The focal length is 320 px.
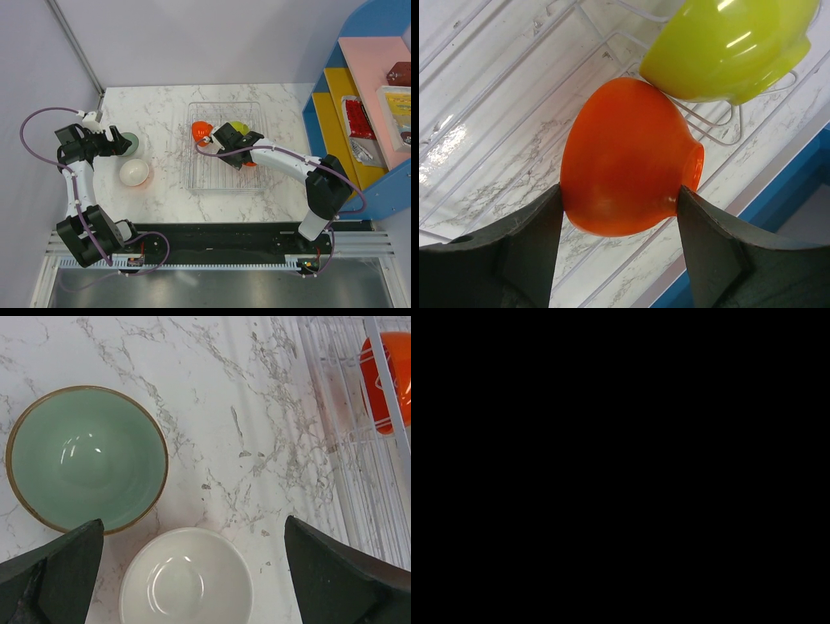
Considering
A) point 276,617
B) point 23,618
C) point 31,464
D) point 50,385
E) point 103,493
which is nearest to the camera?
point 23,618

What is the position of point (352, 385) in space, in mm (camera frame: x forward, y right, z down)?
(443, 202, -116)

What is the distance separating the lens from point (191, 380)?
35.7 cm

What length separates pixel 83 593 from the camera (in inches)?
4.68

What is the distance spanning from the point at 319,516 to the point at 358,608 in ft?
1.045

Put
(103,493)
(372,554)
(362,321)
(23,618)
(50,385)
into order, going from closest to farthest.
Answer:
(23,618), (103,493), (50,385), (372,554), (362,321)

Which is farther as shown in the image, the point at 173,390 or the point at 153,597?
the point at 173,390

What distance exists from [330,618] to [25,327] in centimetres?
35.2

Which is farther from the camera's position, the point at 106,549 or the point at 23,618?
the point at 106,549

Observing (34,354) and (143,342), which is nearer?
(34,354)

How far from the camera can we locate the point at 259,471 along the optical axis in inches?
14.36

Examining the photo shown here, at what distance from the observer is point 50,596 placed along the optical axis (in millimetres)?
92

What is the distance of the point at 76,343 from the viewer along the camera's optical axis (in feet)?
1.049

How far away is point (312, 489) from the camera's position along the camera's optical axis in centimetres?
38.6

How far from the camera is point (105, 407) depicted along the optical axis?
0.869ft

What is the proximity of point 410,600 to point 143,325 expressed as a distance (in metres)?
0.360

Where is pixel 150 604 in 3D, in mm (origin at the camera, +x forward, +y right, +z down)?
(277, -50, 122)

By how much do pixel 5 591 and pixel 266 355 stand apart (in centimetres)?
39.1

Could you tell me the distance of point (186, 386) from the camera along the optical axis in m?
0.354

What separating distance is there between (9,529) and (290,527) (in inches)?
9.69

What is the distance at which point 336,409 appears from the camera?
1.392 feet

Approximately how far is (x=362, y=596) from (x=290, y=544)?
61mm

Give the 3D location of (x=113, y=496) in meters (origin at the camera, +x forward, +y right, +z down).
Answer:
(0.278, -0.082, 0.024)
